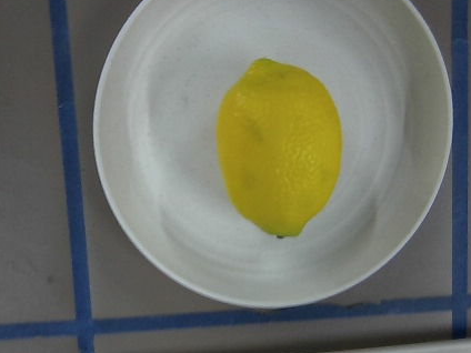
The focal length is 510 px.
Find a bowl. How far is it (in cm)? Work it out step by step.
Location: (297, 2)
Edge pixels: (114, 44), (432, 203)
Size in pixels = √((432 - 114)² + (203 - 44)²) = 356 px
Physical size ≈ 19.6 cm
Distance = focal length × physical size / size in pixels = 510 × 19.6 / 356 = 28.1 cm
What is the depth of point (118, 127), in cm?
29.0
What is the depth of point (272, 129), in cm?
24.3
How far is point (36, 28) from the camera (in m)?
0.294
